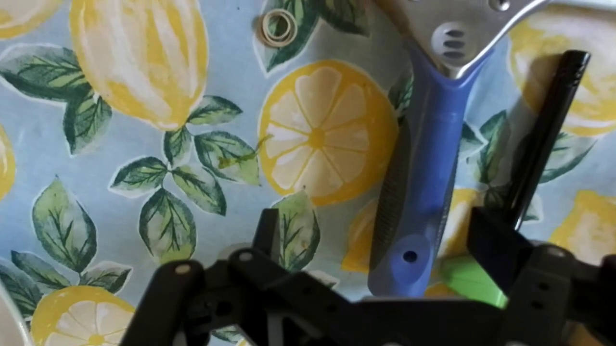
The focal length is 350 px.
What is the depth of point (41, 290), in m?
0.221
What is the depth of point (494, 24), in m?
0.153
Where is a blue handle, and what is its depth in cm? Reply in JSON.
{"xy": [416, 193], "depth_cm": 16.4}
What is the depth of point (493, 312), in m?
0.090
